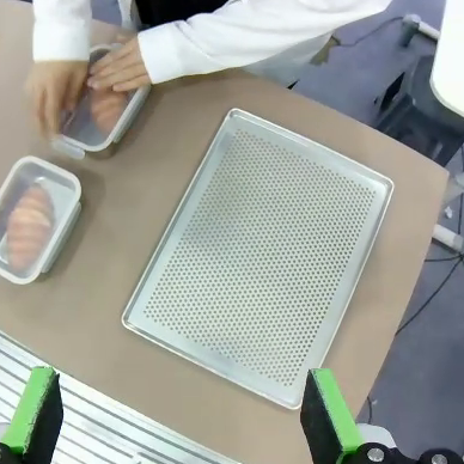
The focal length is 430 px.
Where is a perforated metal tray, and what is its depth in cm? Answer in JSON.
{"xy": [261, 250], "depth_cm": 67.3}
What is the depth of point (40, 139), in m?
0.738
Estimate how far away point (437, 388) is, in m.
1.420
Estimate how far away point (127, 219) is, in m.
0.700
